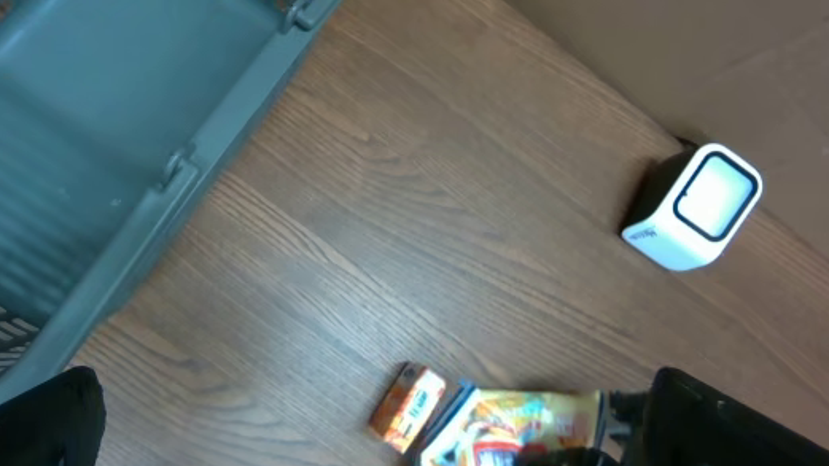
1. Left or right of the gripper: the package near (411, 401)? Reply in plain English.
The package near (411, 401) lies to the gripper's right.
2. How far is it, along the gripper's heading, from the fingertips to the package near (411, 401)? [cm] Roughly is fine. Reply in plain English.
The package near (411, 401) lies ahead of the gripper tips, along the gripper axis, by 28 centimeters.
